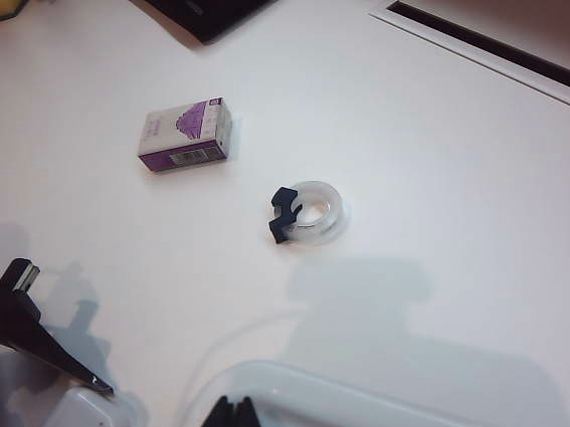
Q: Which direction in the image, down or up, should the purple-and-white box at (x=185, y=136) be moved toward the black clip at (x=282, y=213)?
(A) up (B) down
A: (B)
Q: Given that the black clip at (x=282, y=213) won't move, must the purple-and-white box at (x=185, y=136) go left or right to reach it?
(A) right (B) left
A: (A)
